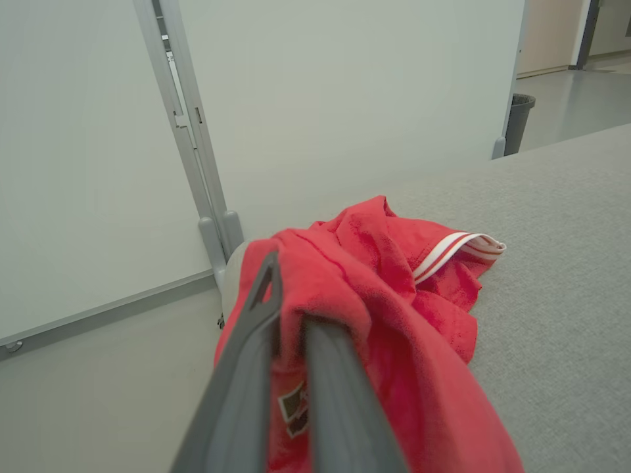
How far away does the white wall panel located at 21,164 sit from the point where this was shot? about 576 millimeters
Distance of the white wall panel located at 21,164 relative to the point at 40,367? about 503 millimeters
How much farther than the point at 362,27 is the dark bin located at 516,121 from the camera? about 413 millimeters
